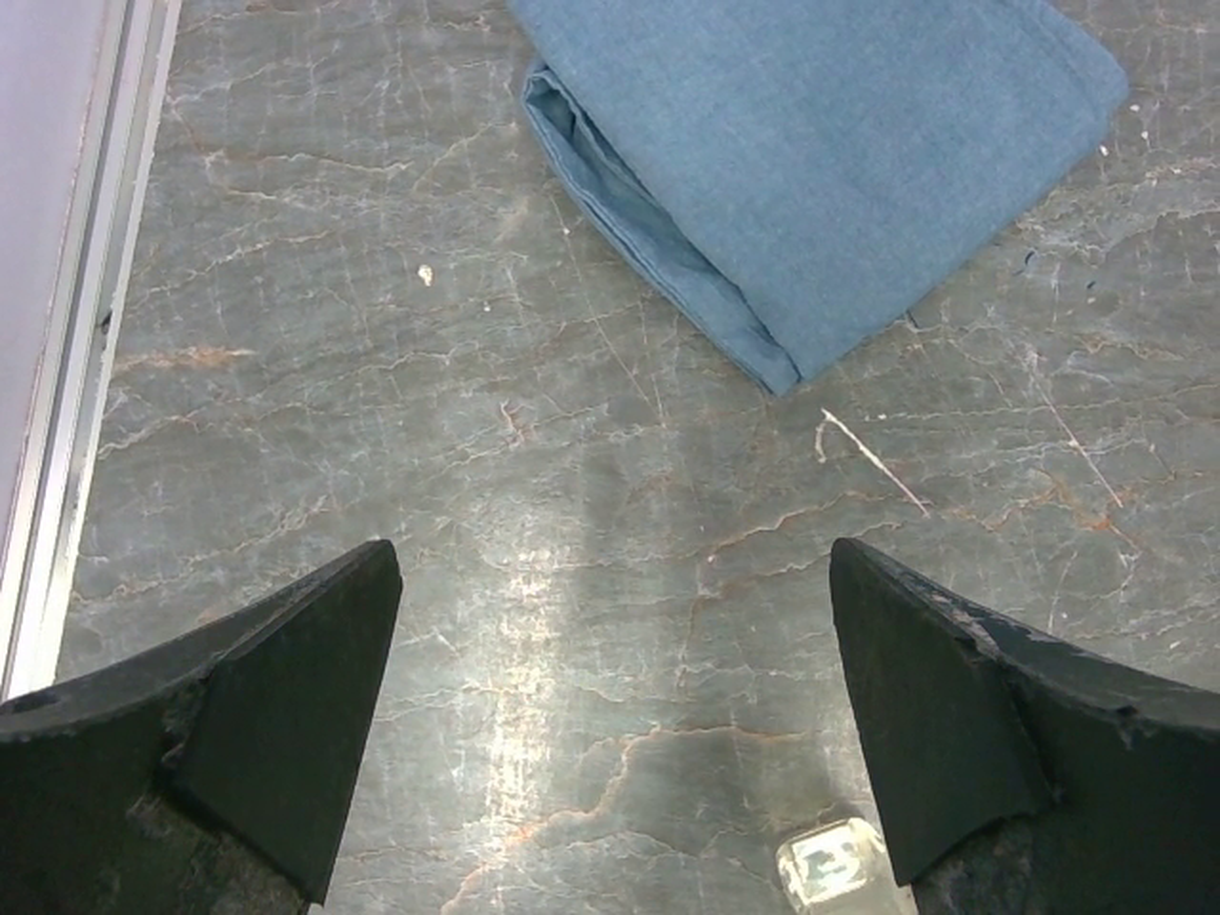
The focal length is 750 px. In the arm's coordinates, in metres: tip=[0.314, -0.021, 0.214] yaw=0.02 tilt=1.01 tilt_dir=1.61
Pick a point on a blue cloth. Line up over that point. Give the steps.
Blue cloth: pixel (793, 162)
Where the gripper would land: (629, 552)
Gap right in the picture ~ 0.074 m
Gap up in the picture ~ 0.171 m
Picture right, in the arm's axes = (cos(yaw), sin(yaw)) = (cos(0.02), sin(0.02)) = (1.000, 0.020)
Picture up, in the arm's axes = (-sin(yaw), cos(yaw)) = (-0.020, 1.000)
Move = gap right * picture right + gap up * picture up = 0.074 * (1.000, 0.020) + 0.171 * (-0.020, 1.000) = (0.071, 0.172) m
Goal = tip + move = (0.314, -0.021) + (0.071, 0.172) = (0.385, 0.151) m
Length of the move = sqrt(0.071**2 + 0.172**2) = 0.186 m
Lined up before moving (within 0.02 m)? 0.186 >= 0.02, so no
